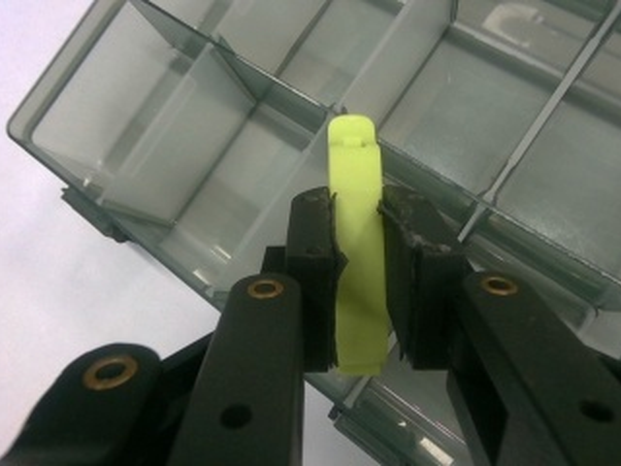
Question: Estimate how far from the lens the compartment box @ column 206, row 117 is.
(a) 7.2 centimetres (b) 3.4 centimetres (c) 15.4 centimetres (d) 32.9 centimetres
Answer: c

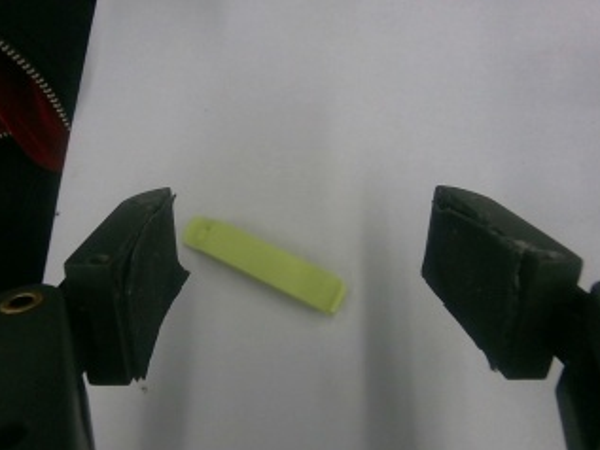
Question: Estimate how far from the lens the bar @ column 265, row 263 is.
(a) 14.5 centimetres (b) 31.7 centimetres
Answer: a

